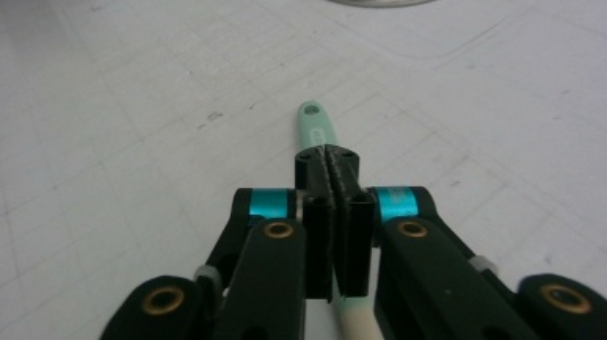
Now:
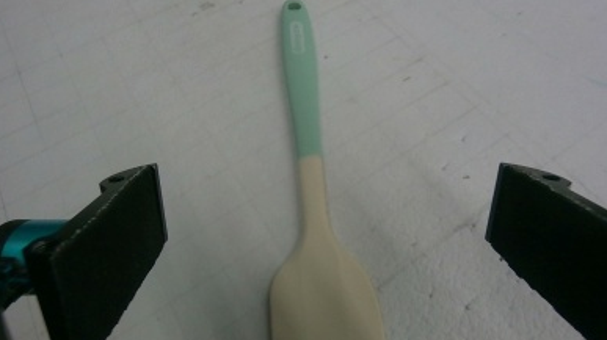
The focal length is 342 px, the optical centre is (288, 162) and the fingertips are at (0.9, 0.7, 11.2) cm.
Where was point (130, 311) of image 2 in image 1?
out of view
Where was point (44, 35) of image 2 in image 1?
[39, 165]
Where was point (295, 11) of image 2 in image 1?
[313, 115]
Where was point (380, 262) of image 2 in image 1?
out of view
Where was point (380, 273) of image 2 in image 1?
out of view
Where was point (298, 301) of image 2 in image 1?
out of view
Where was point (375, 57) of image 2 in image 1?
[413, 159]
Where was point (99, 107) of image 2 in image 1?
[94, 250]
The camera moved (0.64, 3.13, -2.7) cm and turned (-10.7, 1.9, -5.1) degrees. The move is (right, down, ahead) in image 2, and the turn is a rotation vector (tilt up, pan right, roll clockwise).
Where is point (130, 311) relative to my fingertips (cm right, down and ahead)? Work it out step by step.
Same point in image 1: out of view, so can't triangulate
Estimated depth ~ 13.1 cm
Right of the camera = (x - centre x) * depth / focal length = (130 - 288) * 13.1 / 342 = -6.1 cm
Down from the camera = (y - centre y) * depth / focal length = (311 - 162) * 13.1 / 342 = 5.7 cm
From the fingertips = (right, down, depth) - fingertips = (-6.1, 5.7, 13.1) - (0.9, 0.7, 11.2) = (-7.0, 5.0, 1.9) cm
Between the fingers? no
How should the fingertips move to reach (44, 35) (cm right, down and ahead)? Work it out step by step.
Same point in image 1: (39, 165)
Lens distortion: small
Corrected for the turn = (39, 165) rotated by (10.7, -1.9, 5.1) degrees = (19, 76)
Disparity in y = 76 - 35 = 41 px
Pixels from centre = 76 - 162 = -86 px
Depth = (focal length * move down - pixels from centre * move ahead) / disparity = (342 * 3.13 - (-86) * (-2.7)) / 41 = (1070.46 - 232.2) / 41 = 838.26 / 41 = 20.4 cm
Right of the camera ~ -14.7 cm
Down from the camera ~ -7.7 cm
From the fingertips = (right, down, depth) - fingertips = (-14.7, -7.7, 20.4) - (0.9, 0.7, 11.2) = (-15.6, -8.4, 9.2) cm
Between the fingers? no
